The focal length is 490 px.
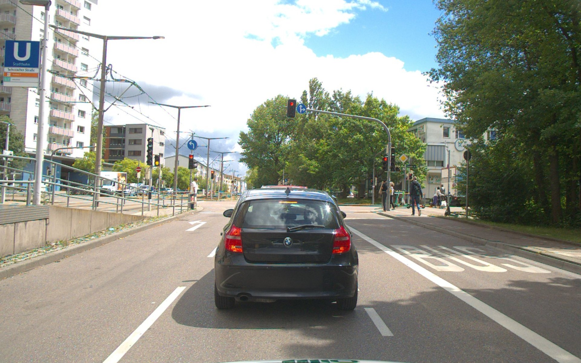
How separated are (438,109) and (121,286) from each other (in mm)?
20168

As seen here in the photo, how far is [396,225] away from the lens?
62.4 feet

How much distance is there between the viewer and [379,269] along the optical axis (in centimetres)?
885

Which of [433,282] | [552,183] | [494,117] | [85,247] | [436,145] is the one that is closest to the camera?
[433,282]

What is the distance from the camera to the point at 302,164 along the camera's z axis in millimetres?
71264

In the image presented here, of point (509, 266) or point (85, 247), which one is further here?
point (85, 247)

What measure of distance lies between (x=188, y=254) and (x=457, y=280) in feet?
17.8

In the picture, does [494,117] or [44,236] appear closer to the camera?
[44,236]

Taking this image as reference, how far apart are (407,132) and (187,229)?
4886 centimetres

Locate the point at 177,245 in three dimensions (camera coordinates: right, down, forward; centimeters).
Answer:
(-284, 154, 1176)

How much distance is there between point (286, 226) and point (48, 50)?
24.5 feet

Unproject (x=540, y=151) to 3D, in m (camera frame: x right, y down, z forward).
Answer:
(10.06, -1.08, 20.00)

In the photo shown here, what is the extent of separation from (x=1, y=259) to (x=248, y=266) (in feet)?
17.8

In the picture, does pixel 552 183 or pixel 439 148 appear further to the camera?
pixel 439 148

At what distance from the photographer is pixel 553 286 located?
297 inches

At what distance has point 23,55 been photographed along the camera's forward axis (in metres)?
9.90

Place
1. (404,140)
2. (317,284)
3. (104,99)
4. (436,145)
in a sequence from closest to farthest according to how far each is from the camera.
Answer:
(317,284) < (104,99) < (404,140) < (436,145)

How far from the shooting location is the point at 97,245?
11.3m

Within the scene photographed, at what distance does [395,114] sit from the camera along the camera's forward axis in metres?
56.1

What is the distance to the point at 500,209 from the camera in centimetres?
2045

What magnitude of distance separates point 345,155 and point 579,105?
43456 millimetres

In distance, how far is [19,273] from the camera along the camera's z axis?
7.76 m

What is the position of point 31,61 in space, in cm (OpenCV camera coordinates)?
(-536, -226, 991)
